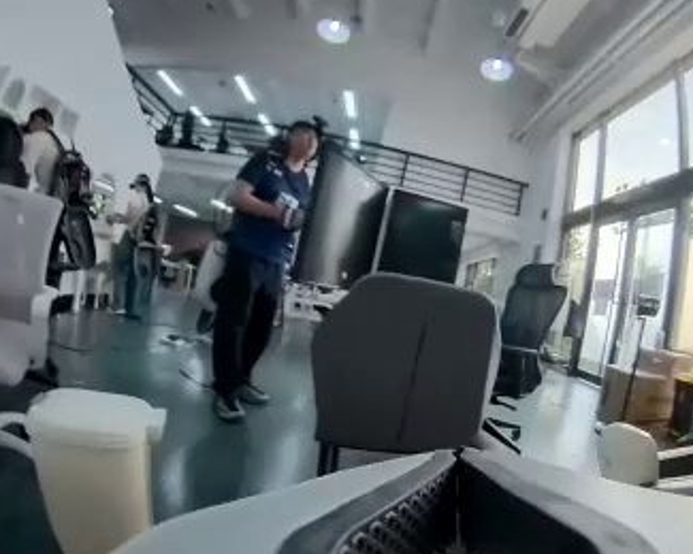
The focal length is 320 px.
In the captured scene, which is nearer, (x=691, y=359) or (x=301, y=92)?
(x=691, y=359)

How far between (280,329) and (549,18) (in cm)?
565.5

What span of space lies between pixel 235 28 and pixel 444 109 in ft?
15.416

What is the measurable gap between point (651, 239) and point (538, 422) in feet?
8.468

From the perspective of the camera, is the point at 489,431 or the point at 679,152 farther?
the point at 679,152

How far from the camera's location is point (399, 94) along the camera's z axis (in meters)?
5.911

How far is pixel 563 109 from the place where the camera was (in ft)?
13.937

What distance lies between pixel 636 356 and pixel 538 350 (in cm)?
118.2

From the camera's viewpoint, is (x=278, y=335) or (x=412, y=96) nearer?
(x=278, y=335)

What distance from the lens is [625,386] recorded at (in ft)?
6.124

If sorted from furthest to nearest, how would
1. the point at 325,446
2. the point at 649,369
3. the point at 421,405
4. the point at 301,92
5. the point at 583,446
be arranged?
the point at 301,92 > the point at 649,369 > the point at 583,446 > the point at 325,446 > the point at 421,405

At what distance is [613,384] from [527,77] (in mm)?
5865

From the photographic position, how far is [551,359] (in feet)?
12.526

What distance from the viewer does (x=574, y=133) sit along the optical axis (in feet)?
14.519

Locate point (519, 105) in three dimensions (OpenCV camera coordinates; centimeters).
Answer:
(331.0, -362.4, 550.4)

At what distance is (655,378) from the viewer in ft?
5.690

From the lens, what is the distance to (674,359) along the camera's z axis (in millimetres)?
1697

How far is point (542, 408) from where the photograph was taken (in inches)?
89.79

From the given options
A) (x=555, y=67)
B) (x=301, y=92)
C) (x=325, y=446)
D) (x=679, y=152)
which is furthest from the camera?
(x=301, y=92)

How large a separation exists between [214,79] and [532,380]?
8.133 metres

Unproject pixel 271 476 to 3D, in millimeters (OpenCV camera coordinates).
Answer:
(-323, 756, 1156)

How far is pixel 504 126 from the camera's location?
220.66 inches

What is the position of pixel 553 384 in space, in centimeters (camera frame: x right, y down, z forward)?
(235.0, 128.1, 309.2)
